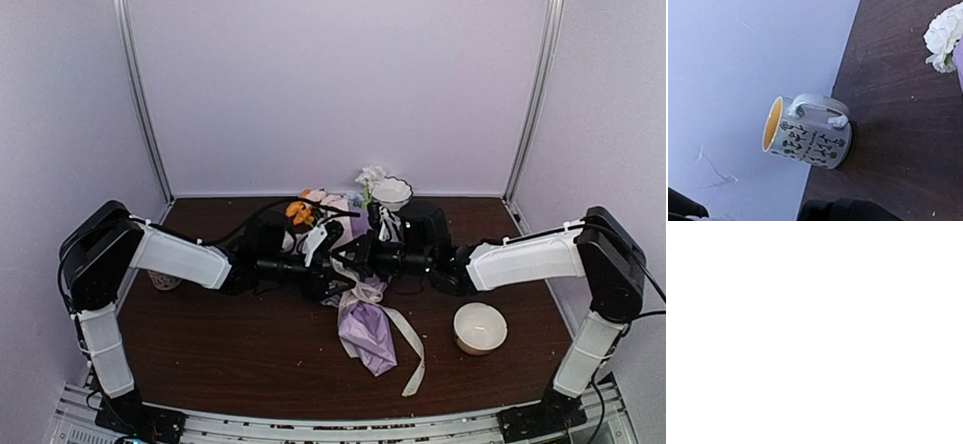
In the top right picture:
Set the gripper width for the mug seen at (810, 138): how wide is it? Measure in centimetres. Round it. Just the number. 14
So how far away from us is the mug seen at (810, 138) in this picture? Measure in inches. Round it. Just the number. 19
